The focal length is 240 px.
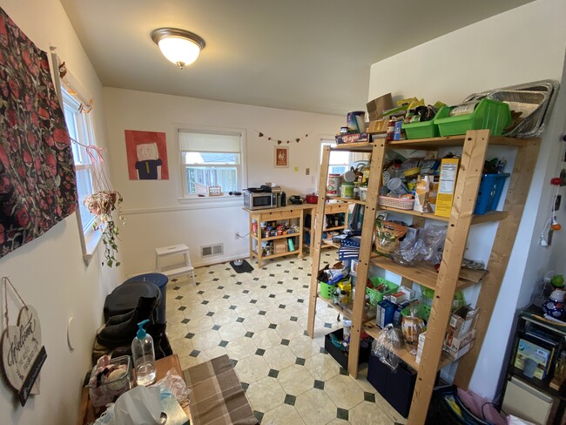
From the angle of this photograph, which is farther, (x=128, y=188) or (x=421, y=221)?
(x=128, y=188)

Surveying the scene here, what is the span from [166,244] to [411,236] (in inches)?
121

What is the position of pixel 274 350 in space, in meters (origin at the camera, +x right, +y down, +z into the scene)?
(-0.07, 1.19, 2.08)

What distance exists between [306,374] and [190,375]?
0.88 meters

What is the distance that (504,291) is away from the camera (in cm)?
138

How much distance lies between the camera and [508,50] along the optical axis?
126 centimetres

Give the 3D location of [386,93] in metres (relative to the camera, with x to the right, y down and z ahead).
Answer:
(0.81, -0.93, 1.90)

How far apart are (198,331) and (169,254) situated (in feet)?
3.87

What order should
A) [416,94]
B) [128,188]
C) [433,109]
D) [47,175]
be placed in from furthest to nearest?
[128,188] → [416,94] → [433,109] → [47,175]

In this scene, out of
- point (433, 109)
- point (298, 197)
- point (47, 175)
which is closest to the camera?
point (47, 175)

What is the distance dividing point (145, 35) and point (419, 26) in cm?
173

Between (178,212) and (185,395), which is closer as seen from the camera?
(185,395)

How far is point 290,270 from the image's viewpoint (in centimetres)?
358

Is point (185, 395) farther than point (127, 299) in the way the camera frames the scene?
No

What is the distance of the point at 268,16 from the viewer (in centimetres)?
138

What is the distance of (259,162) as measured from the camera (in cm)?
389

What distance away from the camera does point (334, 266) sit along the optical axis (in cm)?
220

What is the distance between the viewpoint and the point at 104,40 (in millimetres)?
1685

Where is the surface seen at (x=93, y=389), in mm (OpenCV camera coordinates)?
(-772, 723, 989)

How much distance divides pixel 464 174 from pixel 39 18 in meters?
1.97

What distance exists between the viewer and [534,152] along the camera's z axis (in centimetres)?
121

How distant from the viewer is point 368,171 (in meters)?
1.75

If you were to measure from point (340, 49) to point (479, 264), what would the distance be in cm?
170
